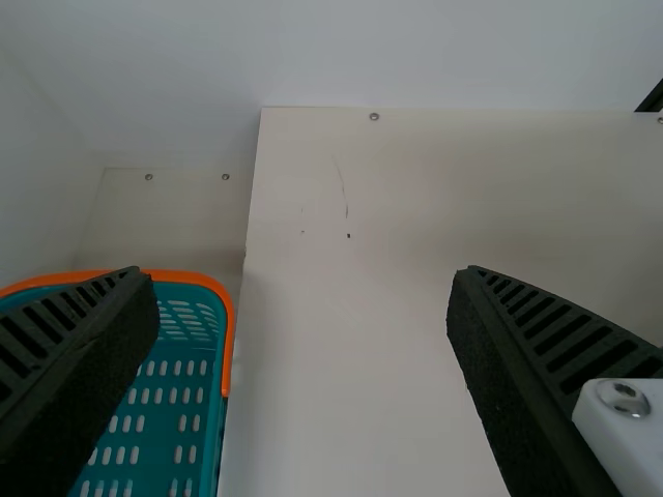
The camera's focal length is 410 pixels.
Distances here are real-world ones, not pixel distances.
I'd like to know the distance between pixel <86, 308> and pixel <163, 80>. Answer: about 57.2 cm
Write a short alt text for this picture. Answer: Dark gripper fingers over a white surface beside a slotted basket.
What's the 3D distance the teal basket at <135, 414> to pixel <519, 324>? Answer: about 48.7 cm
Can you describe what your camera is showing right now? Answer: Between two dark, ridged gripper fingers I see a plain white surface with a few small marks and screws, and a teal basket with an orange rim at the lower left.
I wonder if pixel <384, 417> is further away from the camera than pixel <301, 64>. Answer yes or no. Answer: no
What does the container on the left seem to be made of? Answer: Plastic
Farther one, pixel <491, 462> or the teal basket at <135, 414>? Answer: the teal basket at <135, 414>
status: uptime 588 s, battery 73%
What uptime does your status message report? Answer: 588 s
